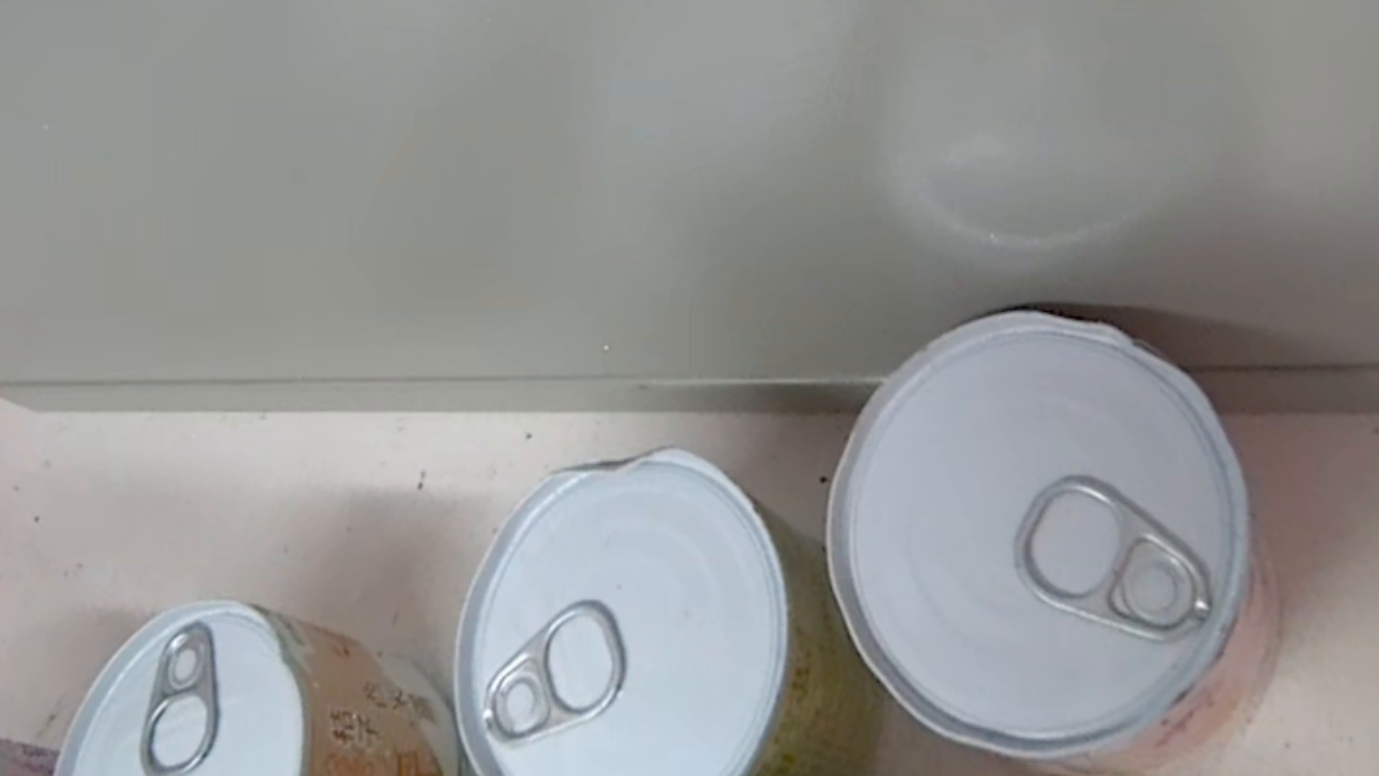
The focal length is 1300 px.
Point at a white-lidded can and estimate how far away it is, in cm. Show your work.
Pixel: (1040, 501)
Edges: (838, 598), (1249, 507)
Span in pixels = √((1249 − 838)² + (598 − 507)²) = 421 px
True span ≈ 7.4 cm
Distance from the camera = focal length × true span ÷ span in pixels = 1300 × 7.4 ÷ 421 = 22.9 cm
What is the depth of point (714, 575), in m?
0.256
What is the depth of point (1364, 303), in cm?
23.2
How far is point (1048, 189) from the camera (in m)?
0.213
